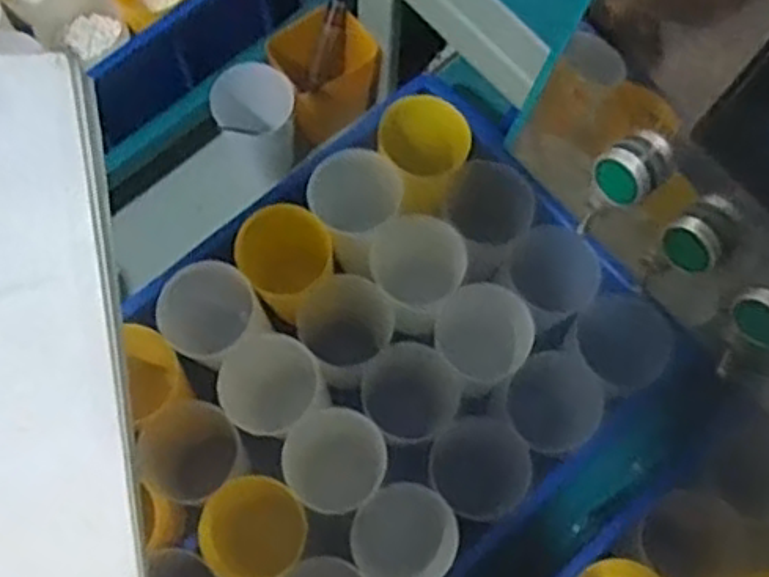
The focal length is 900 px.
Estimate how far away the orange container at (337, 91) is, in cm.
74.8
